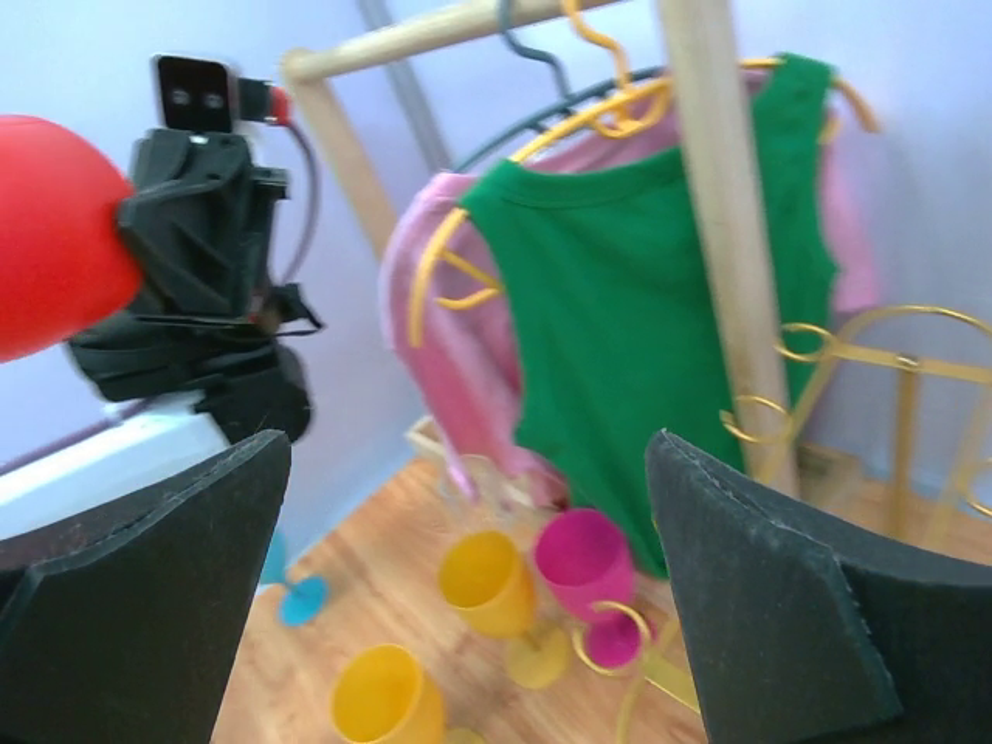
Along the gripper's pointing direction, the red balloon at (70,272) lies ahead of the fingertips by 8.2 cm.
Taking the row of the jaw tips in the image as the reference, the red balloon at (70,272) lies above it.
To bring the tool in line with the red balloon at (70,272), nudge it left.
